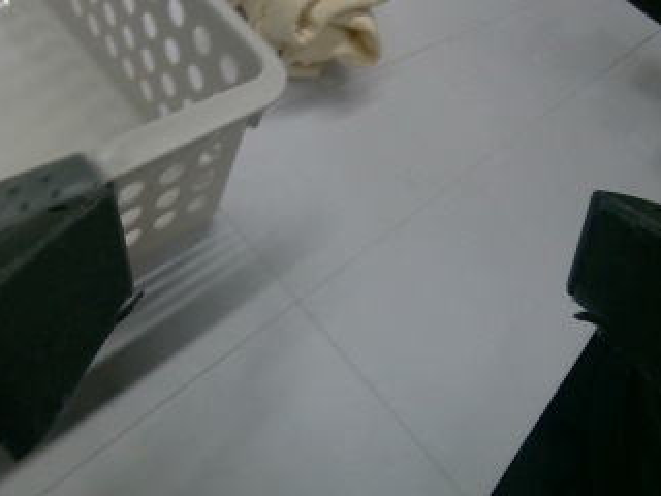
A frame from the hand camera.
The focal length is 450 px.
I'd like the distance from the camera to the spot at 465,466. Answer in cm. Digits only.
18
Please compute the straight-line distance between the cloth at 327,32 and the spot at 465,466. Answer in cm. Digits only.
21
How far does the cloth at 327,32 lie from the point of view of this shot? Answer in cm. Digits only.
23
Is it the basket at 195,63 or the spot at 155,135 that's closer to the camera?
spot at 155,135
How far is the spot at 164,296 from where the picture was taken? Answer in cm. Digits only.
18
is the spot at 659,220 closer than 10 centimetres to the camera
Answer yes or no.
Yes
